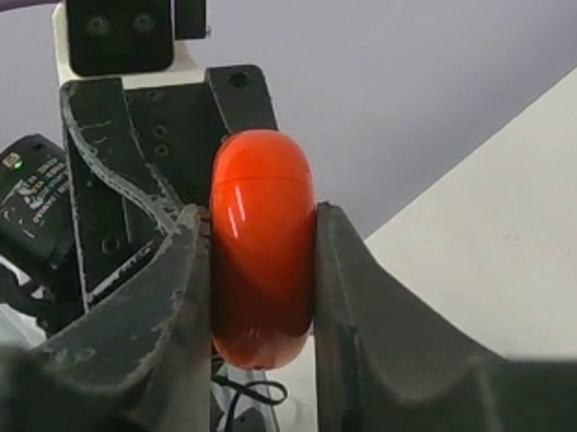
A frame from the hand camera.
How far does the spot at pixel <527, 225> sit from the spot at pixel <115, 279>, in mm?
458
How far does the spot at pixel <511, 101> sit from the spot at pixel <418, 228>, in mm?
230
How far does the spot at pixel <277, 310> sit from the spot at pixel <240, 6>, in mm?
663
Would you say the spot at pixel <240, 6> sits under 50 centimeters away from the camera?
Nope
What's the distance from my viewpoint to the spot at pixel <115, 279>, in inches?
9.1
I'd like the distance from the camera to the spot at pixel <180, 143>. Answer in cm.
25.3
